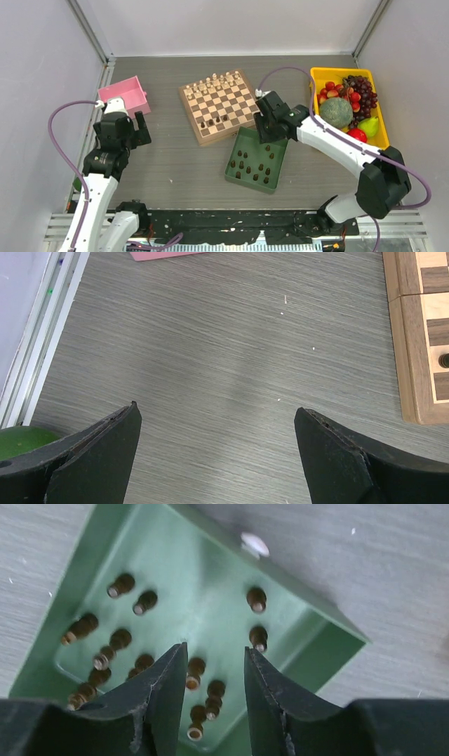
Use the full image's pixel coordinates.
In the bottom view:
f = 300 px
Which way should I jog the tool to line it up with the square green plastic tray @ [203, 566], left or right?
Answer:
left
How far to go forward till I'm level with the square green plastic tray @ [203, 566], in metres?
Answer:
Looks like 0.099m.
